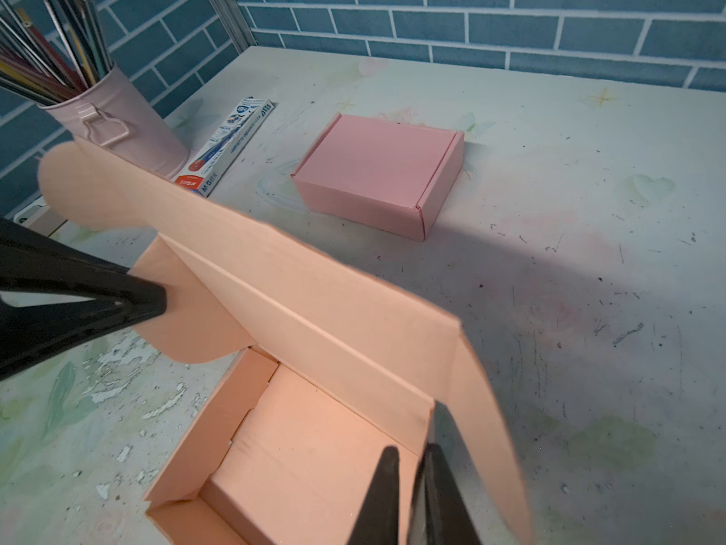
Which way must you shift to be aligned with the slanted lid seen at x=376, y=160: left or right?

Left

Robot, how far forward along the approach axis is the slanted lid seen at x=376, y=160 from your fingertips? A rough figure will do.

About 0.27m

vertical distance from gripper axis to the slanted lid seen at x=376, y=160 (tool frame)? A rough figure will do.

Up 0.05m

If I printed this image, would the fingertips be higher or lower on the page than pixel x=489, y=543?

Higher

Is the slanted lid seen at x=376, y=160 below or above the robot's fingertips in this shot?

Above

